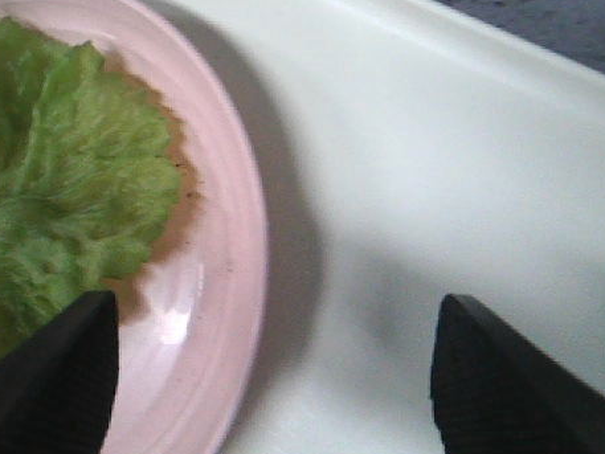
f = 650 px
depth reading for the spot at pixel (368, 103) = 21.4 centimetres
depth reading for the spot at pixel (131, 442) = 22.5 centimetres
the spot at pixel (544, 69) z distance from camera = 19.9 centimetres
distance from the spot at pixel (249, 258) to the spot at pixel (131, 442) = 7.3 centimetres
